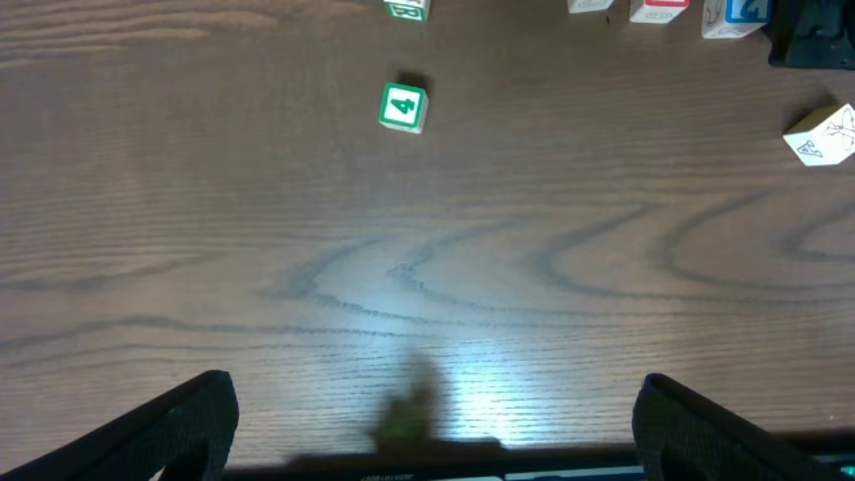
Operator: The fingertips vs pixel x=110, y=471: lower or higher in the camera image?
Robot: higher
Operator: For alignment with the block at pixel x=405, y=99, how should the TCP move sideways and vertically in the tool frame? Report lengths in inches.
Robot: left: 0.7 inches; up: 1.0 inches
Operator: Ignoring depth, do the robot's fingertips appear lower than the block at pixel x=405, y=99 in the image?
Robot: yes
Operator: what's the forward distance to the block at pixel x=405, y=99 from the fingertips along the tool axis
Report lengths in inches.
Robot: 10.2 inches
